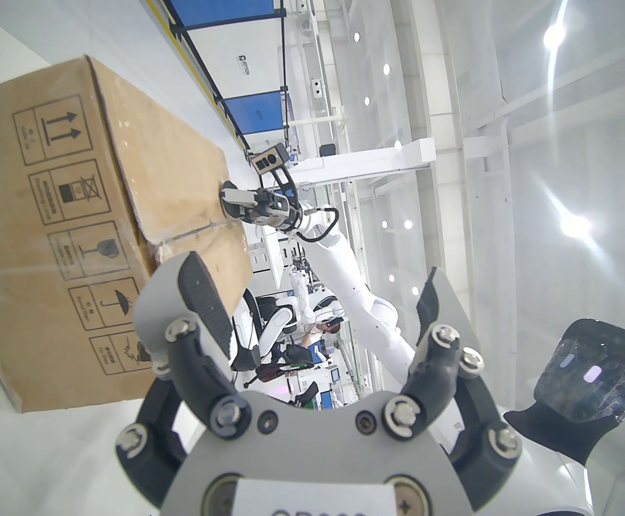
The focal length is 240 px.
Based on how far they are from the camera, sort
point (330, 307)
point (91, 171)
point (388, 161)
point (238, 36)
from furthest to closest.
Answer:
point (388, 161) > point (238, 36) > point (330, 307) > point (91, 171)

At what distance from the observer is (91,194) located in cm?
13.1

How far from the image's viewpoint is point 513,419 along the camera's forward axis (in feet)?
1.45

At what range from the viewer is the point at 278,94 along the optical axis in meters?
3.63

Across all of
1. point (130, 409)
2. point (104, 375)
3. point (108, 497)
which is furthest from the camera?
point (130, 409)

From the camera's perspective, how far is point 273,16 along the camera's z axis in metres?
2.22

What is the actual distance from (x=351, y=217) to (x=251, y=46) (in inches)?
299.70

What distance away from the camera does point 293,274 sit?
205.0cm

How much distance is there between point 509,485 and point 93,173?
0.65m

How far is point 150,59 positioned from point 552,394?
2.81m

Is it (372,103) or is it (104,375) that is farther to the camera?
(372,103)

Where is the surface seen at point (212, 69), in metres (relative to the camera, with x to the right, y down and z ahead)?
(-1.358, -2.390, 2.825)

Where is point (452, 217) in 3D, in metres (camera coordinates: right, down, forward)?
(3.293, -1.012, 5.707)

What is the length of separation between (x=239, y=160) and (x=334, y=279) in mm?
5107

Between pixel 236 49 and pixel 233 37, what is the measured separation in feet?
0.57

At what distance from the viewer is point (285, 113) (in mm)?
4303

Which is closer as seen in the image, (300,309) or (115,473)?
(115,473)

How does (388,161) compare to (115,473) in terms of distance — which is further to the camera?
(388,161)

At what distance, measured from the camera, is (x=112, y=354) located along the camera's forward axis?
0.15m

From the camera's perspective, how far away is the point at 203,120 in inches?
111.17

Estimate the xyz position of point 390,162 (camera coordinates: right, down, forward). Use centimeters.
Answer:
(230.5, -308.8, 748.0)

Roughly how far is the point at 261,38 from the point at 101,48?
1980 mm

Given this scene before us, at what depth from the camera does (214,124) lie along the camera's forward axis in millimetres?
3320
